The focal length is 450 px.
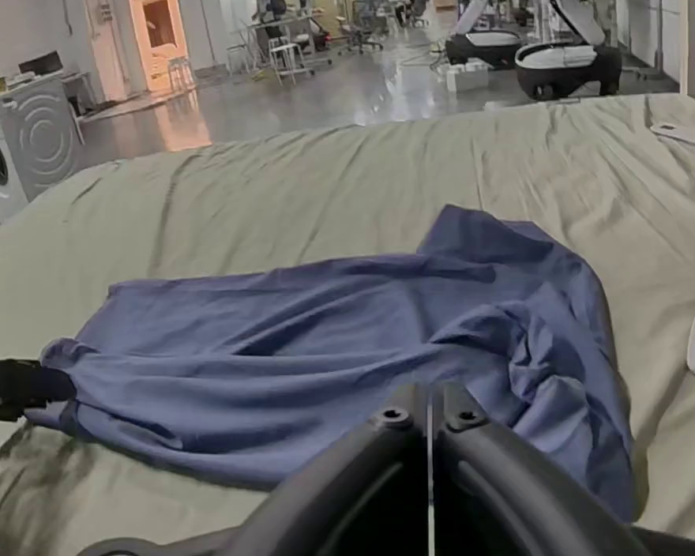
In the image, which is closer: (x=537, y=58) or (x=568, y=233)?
(x=568, y=233)

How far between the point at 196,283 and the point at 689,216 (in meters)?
0.691

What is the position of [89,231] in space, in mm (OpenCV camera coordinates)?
(-561, -75, 879)

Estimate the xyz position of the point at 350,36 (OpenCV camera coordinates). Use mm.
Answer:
(-56, -3520, 5958)

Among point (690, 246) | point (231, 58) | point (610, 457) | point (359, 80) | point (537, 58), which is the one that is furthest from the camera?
point (231, 58)

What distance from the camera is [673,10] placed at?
2.148m

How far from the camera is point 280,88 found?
5.002m

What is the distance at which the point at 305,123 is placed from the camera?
11.301 ft

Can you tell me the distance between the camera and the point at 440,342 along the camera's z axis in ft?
1.285

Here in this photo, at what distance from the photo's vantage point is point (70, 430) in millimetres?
425

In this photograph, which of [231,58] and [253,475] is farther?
[231,58]

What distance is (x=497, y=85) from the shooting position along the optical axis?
3189 mm

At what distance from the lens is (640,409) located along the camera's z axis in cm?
31.0

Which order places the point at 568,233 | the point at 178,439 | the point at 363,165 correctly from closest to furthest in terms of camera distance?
the point at 178,439, the point at 568,233, the point at 363,165

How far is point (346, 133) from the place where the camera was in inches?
43.52

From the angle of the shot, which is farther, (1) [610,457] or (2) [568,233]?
(2) [568,233]

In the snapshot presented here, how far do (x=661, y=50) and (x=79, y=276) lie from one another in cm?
381.2

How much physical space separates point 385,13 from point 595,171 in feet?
21.761

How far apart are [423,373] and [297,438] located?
0.121 m

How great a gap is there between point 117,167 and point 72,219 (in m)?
0.410

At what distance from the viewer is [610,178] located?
2.040 ft

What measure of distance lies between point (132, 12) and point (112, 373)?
8.143 meters

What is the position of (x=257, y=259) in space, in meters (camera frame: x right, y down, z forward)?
(-0.130, -0.024, 0.647)
